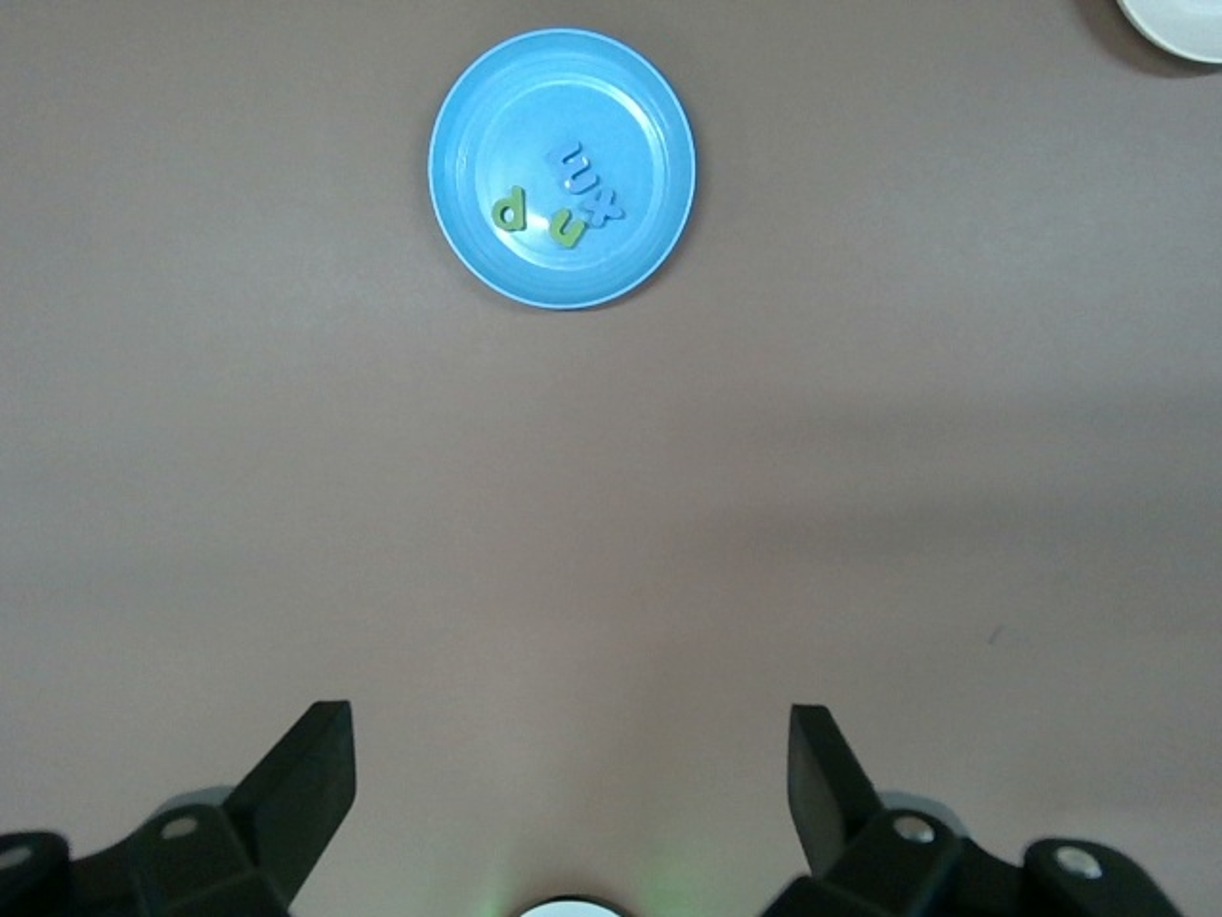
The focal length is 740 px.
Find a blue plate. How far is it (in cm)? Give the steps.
Position in the image: (562, 153)
Endpoints: (430, 169), (694, 169)
Apparent span = 694 - 430 = 264 px
Real span ~ 19.7 cm
Depth = focal length * real span / apparent span = 740 * 19.7 / 264 = 55.2 cm
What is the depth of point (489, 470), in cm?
61.5
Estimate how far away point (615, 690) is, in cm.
64.9
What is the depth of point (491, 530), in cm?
62.5
